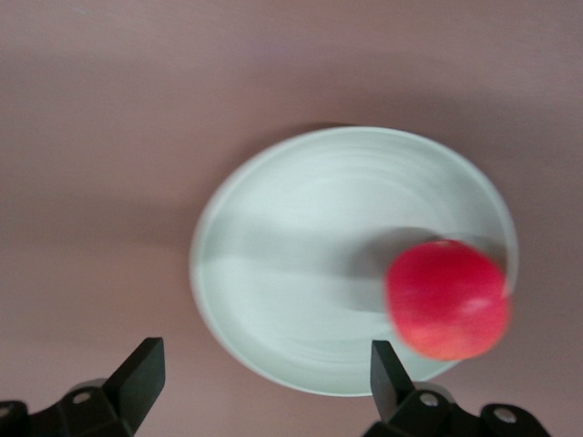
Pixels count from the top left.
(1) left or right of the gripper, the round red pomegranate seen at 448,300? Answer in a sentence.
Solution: For alignment with the round red pomegranate seen at 448,300, the direction of travel is right.
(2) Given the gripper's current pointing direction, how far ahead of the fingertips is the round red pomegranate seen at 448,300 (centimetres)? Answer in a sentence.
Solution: In the pointing direction, the distance still to close between the jaws and the round red pomegranate seen at 448,300 is 4.1 cm.
